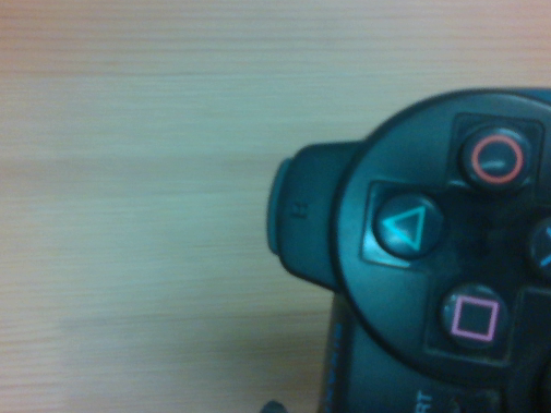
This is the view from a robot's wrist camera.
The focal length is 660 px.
Q1. What's the distance from my viewpoint to pixel x=262, y=111 in cm? Number only.
A1. 23.0

Q2. Estimate the true distance between pixel x=262, y=111 and pixel x=30, y=94. I need it in cm. Number only.
A2. 8.0

Q3. Compute the depth of pixel x=138, y=391 in camera coordinates. I need it in cm. Number only.
A3. 22.2

Q4. what depth is pixel x=215, y=330 at
I need it in cm. Number only.
A4. 22.5

Q5. What's the distance from my viewpoint to pixel x=514, y=4 in cm? Number only.
A5. 23.9

Q6. distance pixel x=514, y=4 and pixel x=172, y=39
I need it in cm. Number only.
A6. 12.2

